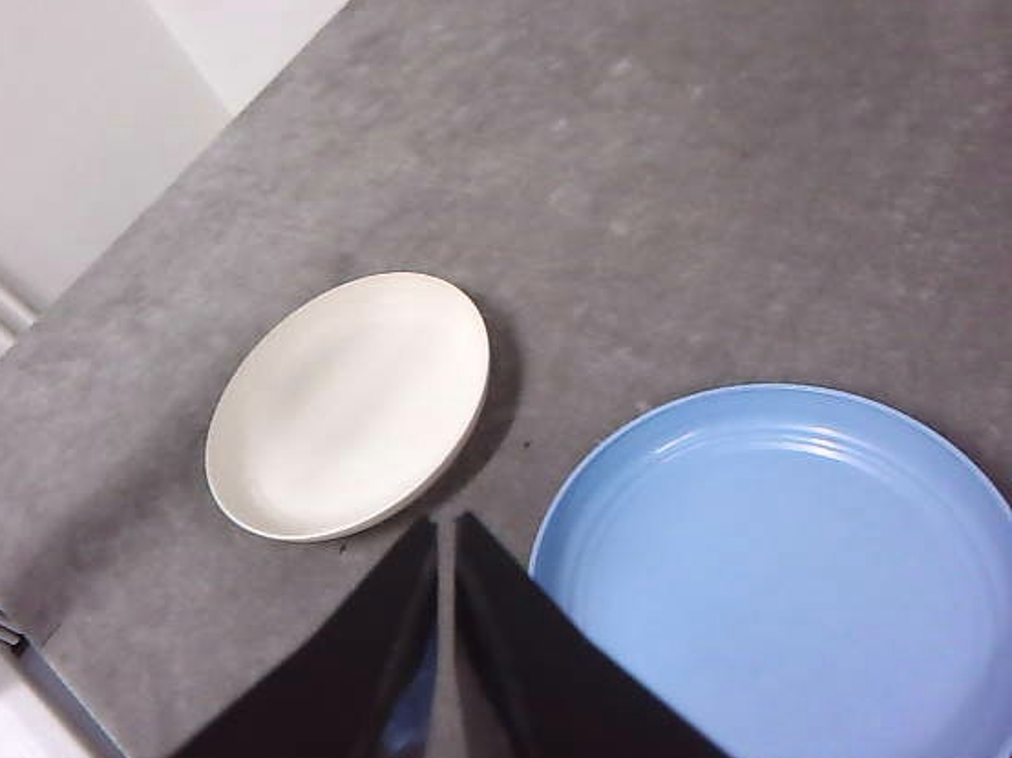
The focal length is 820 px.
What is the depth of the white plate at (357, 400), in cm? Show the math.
True span ~ 19.4 cm
Edges: (236, 521), (462, 295)
Span in the image = sqrt((462 - 236)**2 + (521 - 295)**2) = 320 px
Depth = focal length * true span / span in the image = 820 * 19.4 / 320 = 49.7 cm
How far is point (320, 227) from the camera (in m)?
0.683
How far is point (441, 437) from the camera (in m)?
0.474
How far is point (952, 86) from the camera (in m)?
0.487
